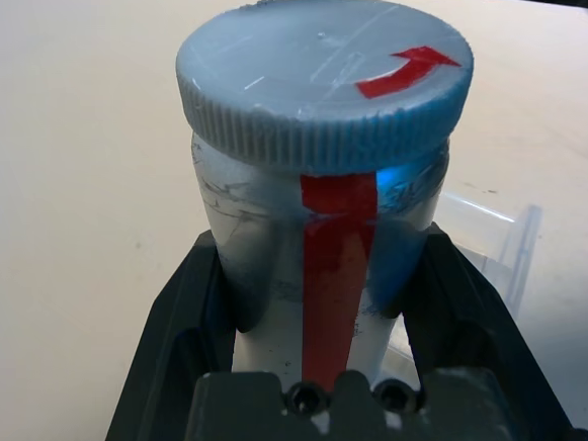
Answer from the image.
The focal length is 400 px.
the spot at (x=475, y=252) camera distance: 23.9cm
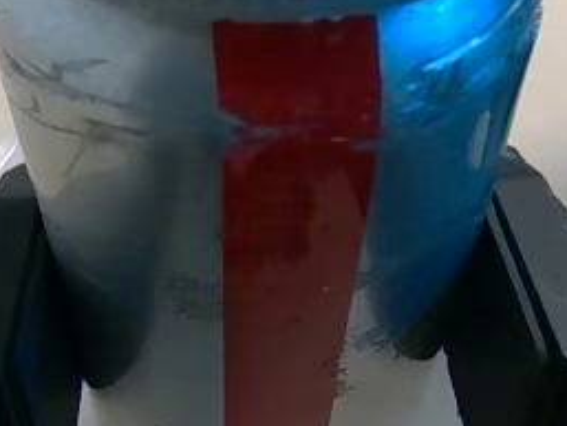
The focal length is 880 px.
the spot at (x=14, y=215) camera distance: 10.6cm
